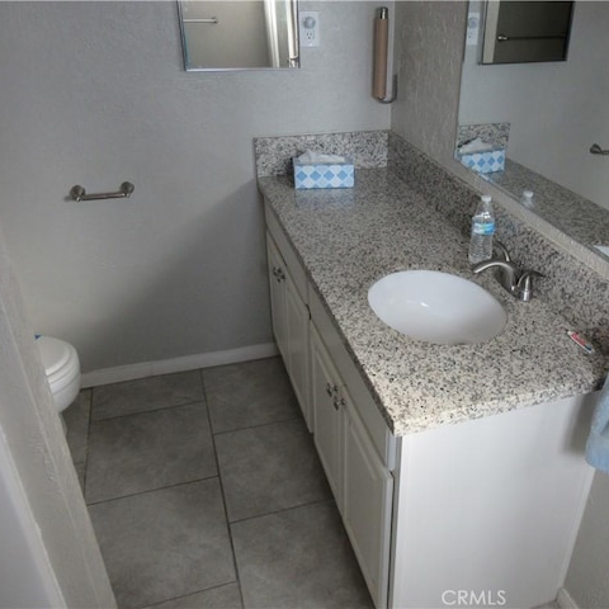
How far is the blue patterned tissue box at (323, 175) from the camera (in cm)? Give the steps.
Opposite edges: (291, 173), (355, 173)
Real span ≈ 22.7 cm
Span in pixels = 355 - 291 = 64 px
Focal length ≈ 620 px
Distance from the camera = focal length × real span / span in pixels = 620 × 22.7 / 64 = 219.9 cm
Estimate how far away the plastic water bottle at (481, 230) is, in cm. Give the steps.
Opposite edges: (485, 194), (478, 263)
Real span ≈ 18.4 cm
Span in pixels = √((485 - 478)² + (263 - 194)²) = 69 px
Distance from the camera = focal length × real span / span in pixels = 620 × 18.4 / 69 = 165.3 cm
